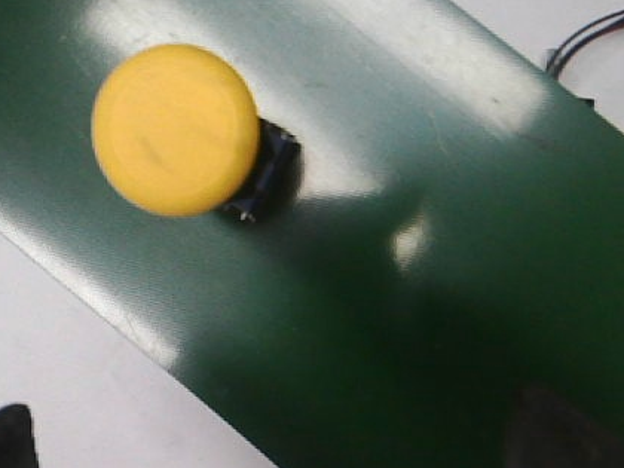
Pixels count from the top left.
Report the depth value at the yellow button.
162 millimetres.
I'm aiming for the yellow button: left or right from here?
Left.
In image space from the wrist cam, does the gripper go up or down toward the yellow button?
Up.
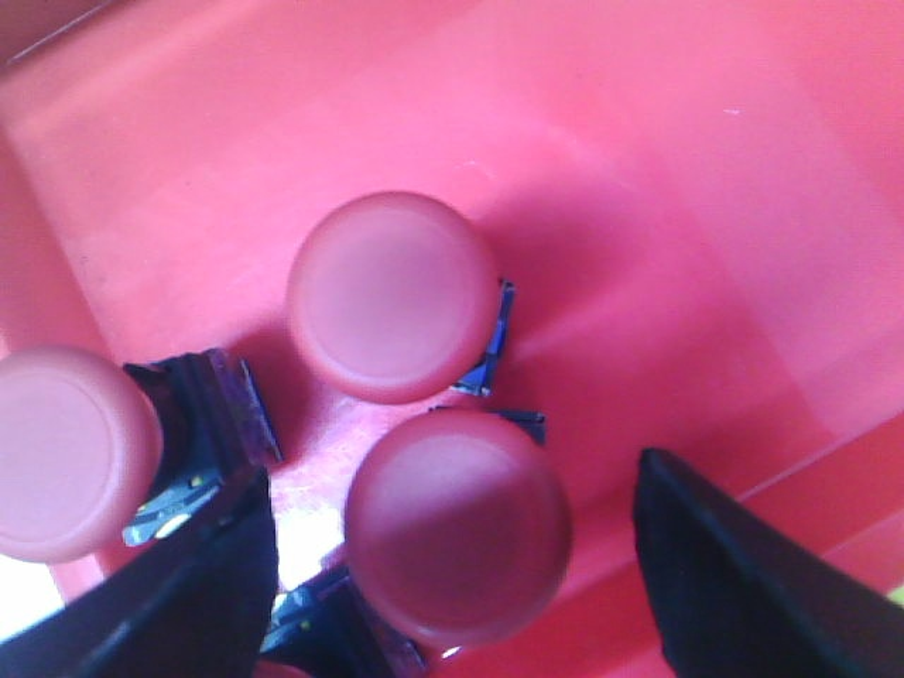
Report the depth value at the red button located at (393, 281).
121 millimetres.
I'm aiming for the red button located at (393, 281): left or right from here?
Left.
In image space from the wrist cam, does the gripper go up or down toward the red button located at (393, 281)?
Up.
